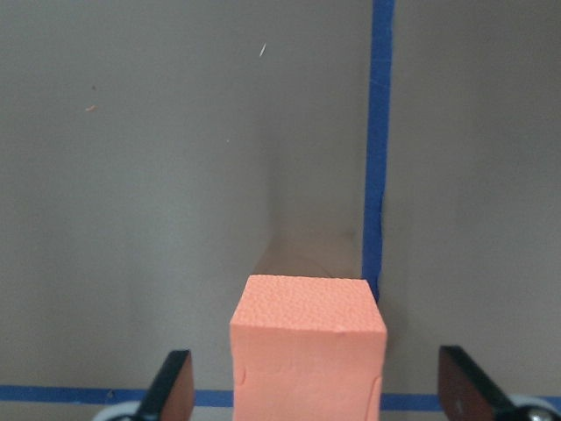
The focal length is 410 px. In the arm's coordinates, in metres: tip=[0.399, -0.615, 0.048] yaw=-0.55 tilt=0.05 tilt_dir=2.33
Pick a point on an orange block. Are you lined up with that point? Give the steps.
Orange block: pixel (308, 335)
Going straight down, the gripper lands at: (312, 358)
Gap right in the picture ≈ -0.001 m
Gap up in the picture ≈ 0.015 m
Picture right, in the arm's axes = (cos(yaw), sin(yaw)) = (cos(-0.55), sin(-0.55)) = (0.853, -0.523)
Picture up, in the arm's axes = (-sin(yaw), cos(yaw)) = (0.523, 0.853)
Move = gap right × picture right + gap up × picture up = -0.001 × (0.853, -0.523) + 0.015 × (0.523, 0.853) = (0.007, 0.013) m
Target = tip + move = (0.399, -0.615) + (0.007, 0.013) = (0.406, -0.602) m
Length of the move = √(0.007² + 0.013²) = 0.015 m
Lined up (within 0.02 m)? 0.015 < 0.02, so yes
